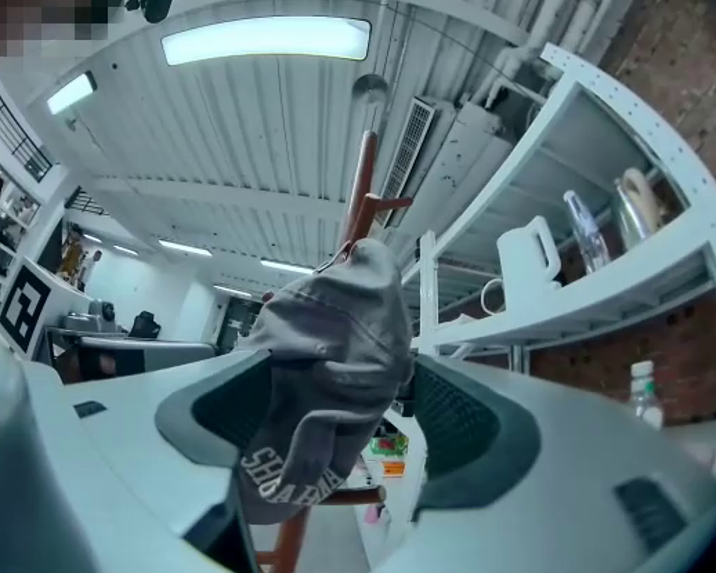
Pixel (176, 303) is how far from the camera in inches? A rough figure will do. 168
Pixel (383, 224) is how far from the camera in inches? A rough figure will do. 80
Pixel (426, 271) is how far from the camera in inches? A rough figure will do. 42
Pixel (523, 178) is how far from the camera in inches? A rough figure will do. 21
Pixel (274, 200) is how far from the camera in inches? A rough figure will do. 84
Pixel (440, 87) is how far from the camera in inches? A rough figure will do. 39
Tell me how far into the scene pixel (419, 140) sits, measured from the camera. Report lengths in inches. A rough figure will do. 45
